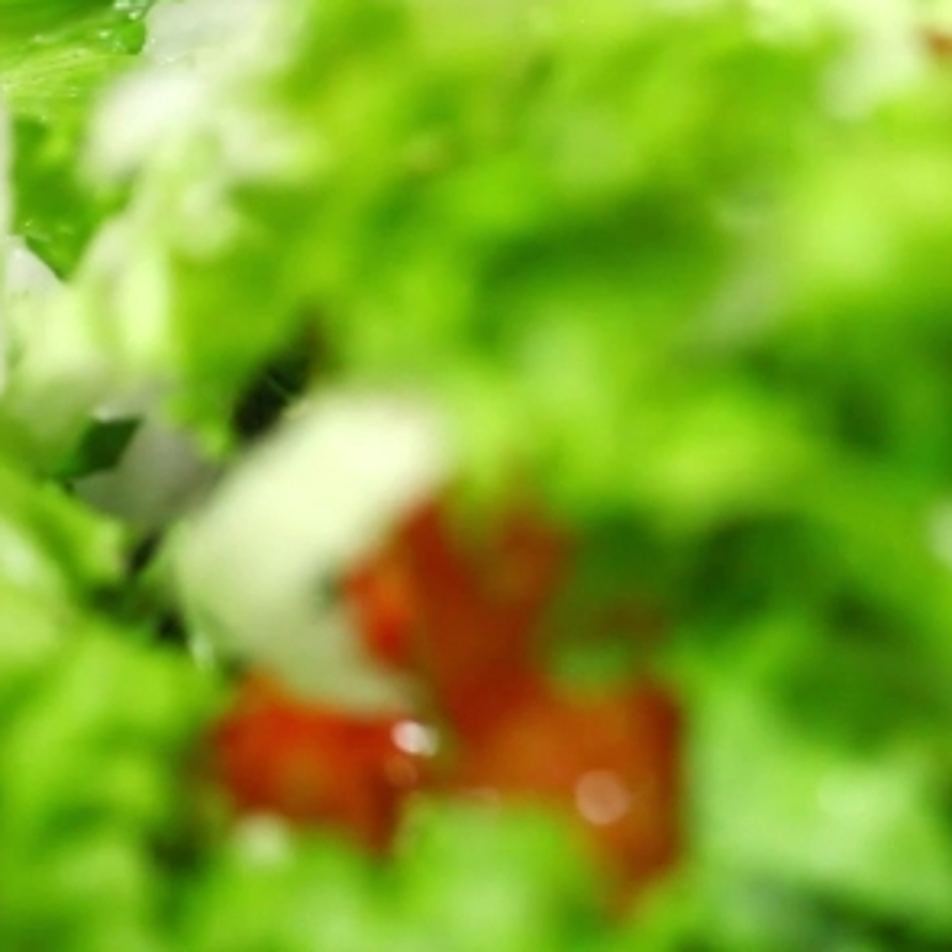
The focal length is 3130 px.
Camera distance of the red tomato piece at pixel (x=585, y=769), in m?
0.209
